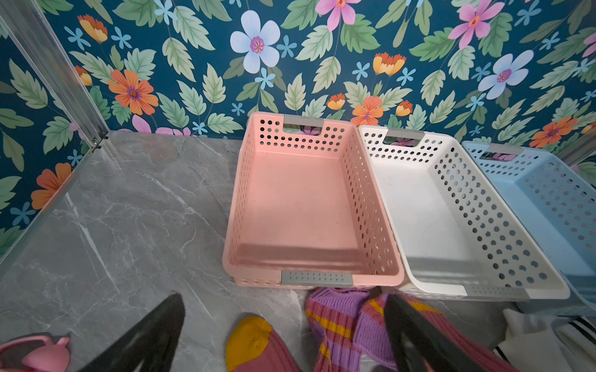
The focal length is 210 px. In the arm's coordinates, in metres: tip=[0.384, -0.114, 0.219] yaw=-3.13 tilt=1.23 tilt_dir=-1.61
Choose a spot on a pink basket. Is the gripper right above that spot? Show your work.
Pink basket: pixel (315, 278)
Spot straight below the gripper: (266, 358)
Error right in the image ≈ 0.046 m
Error up in the image ≈ 0.058 m
Image right, in the arm's axes = (cos(yaw), sin(yaw)) = (cos(-3.13), sin(-3.13)) = (-1.000, -0.012)
Image up, in the arm's axes = (-sin(yaw), cos(yaw)) = (0.012, -1.000)
Move = error right * image right + error up * image up = 0.046 * (-1.000, -0.012) + 0.058 * (0.012, -1.000) = (-0.045, -0.059) m
Goal = tip + move = (0.384, -0.114) + (-0.045, -0.059) = (0.339, -0.173) m
Distance to move = sqrt((-0.045)^2 + (-0.059)^2) = 0.074 m
Lined up (within 0.02 m)? 0.074 >= 0.02, so no
